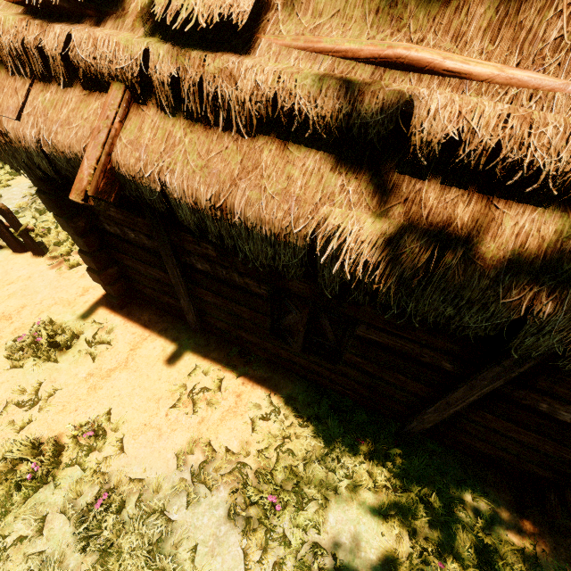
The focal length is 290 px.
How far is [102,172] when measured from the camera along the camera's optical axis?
2465 mm

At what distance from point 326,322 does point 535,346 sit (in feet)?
7.01

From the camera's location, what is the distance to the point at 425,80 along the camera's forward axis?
71.4 inches

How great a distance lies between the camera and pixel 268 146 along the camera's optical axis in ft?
7.16

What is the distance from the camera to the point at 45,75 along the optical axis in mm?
2789

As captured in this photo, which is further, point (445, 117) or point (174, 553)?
point (174, 553)

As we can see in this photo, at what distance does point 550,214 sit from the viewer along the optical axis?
1.72m

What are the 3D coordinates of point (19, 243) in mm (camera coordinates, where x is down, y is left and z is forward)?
(-942, 5918, 6344)

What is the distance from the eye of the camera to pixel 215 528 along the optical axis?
3.63 m

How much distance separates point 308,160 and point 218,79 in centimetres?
89

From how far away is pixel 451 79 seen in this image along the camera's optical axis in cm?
178

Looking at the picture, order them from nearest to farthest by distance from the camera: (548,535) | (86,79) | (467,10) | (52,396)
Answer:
(467,10)
(86,79)
(548,535)
(52,396)

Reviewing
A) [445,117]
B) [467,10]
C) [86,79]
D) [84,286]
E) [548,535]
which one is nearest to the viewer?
[445,117]

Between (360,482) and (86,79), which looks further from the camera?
(360,482)

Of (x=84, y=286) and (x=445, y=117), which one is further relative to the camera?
(x=84, y=286)

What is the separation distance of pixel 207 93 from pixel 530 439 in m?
4.84

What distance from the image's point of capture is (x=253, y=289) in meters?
3.68

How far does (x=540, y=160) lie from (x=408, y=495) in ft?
13.9

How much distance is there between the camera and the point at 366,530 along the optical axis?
12.1 feet

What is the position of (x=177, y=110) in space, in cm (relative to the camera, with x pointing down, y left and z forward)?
(-147, 91, 240)

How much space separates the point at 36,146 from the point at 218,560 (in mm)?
5037

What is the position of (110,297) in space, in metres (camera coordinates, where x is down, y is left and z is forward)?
(0.23, 3.35, 5.46)

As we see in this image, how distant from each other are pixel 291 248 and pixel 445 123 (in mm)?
1261
